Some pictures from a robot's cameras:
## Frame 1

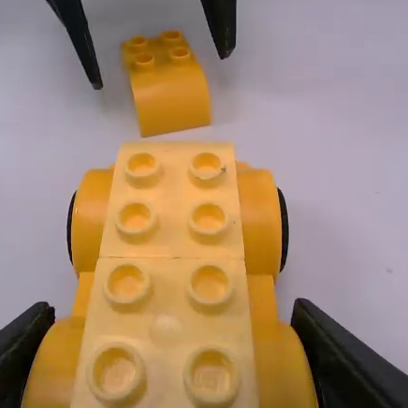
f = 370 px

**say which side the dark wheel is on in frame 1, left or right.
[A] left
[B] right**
[B] right

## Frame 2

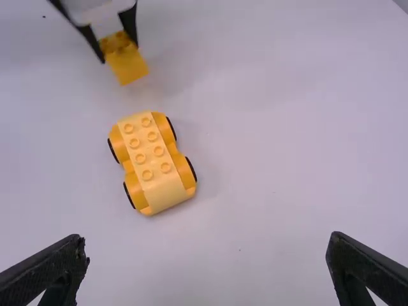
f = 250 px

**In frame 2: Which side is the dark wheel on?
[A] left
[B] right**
[A] left

